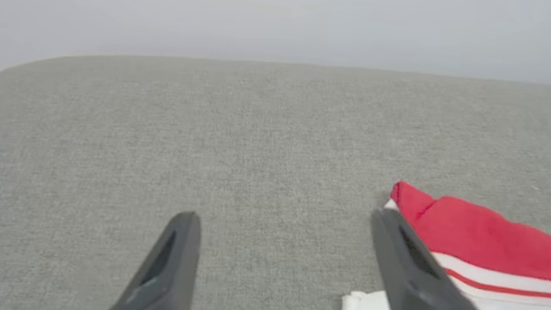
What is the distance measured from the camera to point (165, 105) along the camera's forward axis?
369 mm

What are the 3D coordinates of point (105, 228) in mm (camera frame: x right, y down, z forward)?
(-103, 44, 261)

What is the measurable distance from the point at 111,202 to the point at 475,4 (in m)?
0.517

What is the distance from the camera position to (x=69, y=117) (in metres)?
0.355

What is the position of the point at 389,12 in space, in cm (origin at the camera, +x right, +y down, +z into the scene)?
(15.0, -18.9, 56.6)

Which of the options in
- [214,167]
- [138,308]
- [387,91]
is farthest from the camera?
[387,91]

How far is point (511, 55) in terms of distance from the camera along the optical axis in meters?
0.605

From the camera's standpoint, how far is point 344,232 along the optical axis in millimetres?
256

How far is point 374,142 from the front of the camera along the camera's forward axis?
0.324 metres

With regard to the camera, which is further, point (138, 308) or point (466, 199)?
point (466, 199)

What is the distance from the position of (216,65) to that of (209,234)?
0.218 metres

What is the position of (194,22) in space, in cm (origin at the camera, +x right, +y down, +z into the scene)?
(-11.0, -17.7, 57.8)

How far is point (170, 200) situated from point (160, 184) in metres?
0.017

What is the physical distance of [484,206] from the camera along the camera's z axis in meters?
0.252

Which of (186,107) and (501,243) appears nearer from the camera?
(501,243)

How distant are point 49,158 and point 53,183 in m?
0.030

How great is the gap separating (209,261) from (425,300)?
182mm

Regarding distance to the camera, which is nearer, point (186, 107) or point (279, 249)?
point (279, 249)

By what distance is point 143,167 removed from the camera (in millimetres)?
303

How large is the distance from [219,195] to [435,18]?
437 mm

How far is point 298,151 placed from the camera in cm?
31.4

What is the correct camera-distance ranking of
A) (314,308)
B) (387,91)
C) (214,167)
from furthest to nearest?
(387,91)
(214,167)
(314,308)

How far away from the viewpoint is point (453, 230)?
241 millimetres
